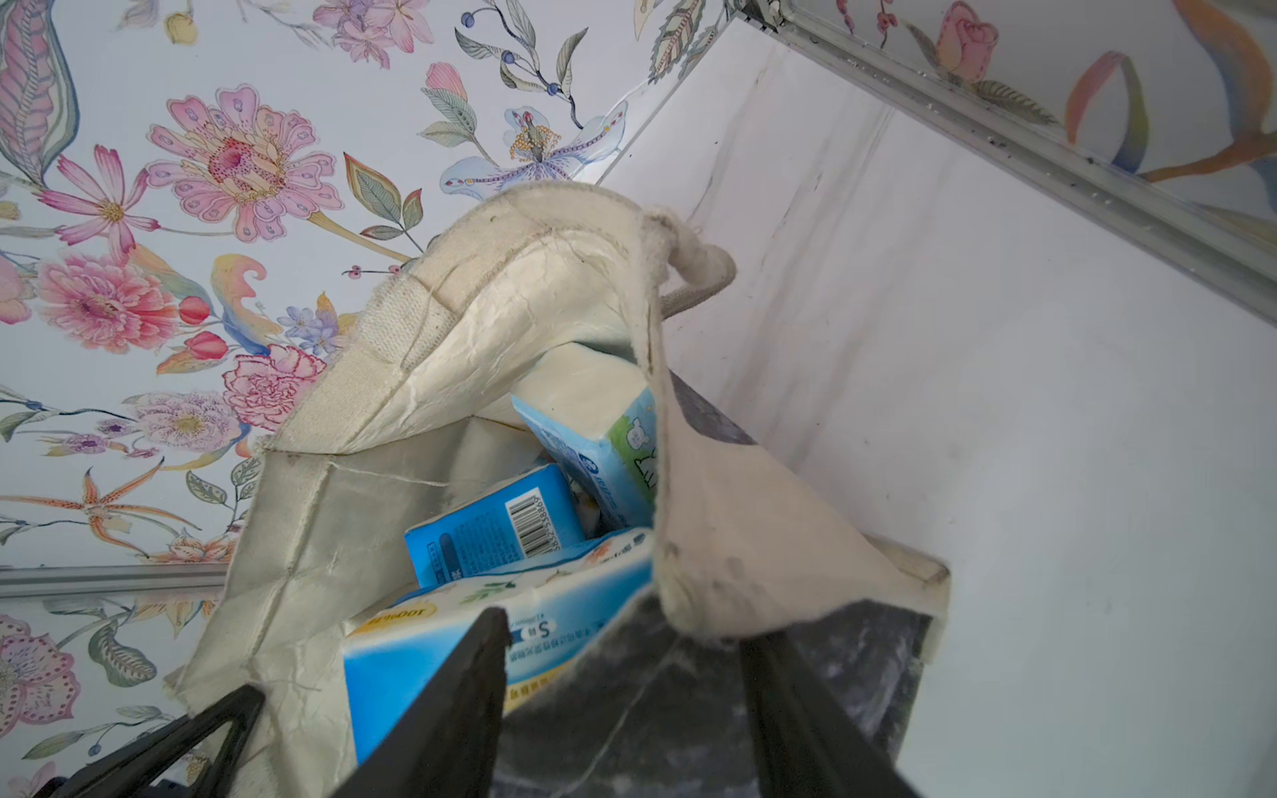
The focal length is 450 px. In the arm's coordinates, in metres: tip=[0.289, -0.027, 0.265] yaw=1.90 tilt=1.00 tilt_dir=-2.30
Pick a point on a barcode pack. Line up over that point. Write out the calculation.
Barcode pack: at (483, 531)
Where the gripper would land: (867, 589)
Gap right in the image ≈ -0.153 m
Gap up in the image ≈ 0.028 m
Image right, in the arm's axes = (cos(yaw), sin(yaw)) = (cos(1.90), sin(1.90)) = (-0.323, 0.946)
Image up, in the arm's axes = (-sin(yaw), cos(yaw)) = (-0.946, -0.323)
Move = gap right · image right + gap up · image up = -0.153 · (-0.323, 0.946) + 0.028 · (-0.946, -0.323) = (0.023, -0.154) m
Target = tip + move = (0.289, -0.027) + (0.023, -0.154) = (0.312, -0.181) m
Distance to move = √(0.023² + (-0.154)²) = 0.156 m
Already lined up (within 0.02 m)? 0.156 ≥ 0.02, so no
